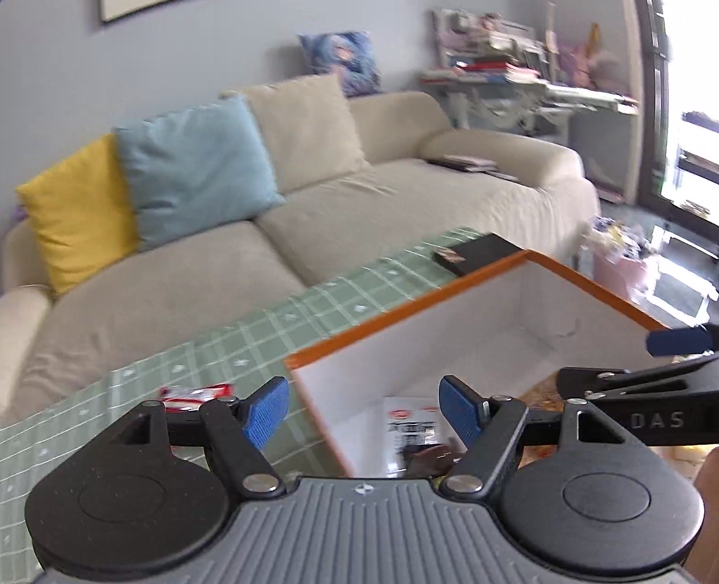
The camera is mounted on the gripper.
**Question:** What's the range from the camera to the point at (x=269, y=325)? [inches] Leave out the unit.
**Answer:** 20.1

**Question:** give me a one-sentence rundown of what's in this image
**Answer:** A gripper with blue pads is over a table with a green checked cloth, facing an open white box with an orange rim and packets inside, with a beige sofa and cushions behind.

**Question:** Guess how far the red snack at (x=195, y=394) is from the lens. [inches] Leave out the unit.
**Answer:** 14.6

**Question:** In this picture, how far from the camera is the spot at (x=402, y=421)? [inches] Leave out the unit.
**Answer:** 12.7

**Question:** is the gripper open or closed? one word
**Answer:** Open

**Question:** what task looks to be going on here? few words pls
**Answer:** Probably moving packets into or out of a box

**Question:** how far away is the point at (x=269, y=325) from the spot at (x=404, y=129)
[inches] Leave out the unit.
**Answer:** 44.1

